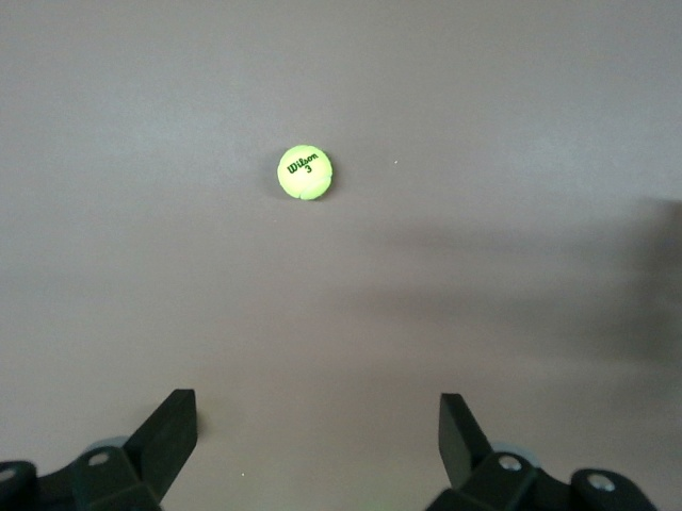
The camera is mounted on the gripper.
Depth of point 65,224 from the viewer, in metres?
0.573 metres
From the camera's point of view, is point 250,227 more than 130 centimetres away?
no
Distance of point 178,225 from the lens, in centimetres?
57.6 centimetres
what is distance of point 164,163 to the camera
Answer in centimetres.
56.0 centimetres
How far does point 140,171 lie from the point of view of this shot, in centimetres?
56.2 centimetres
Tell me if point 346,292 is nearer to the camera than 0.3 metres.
no
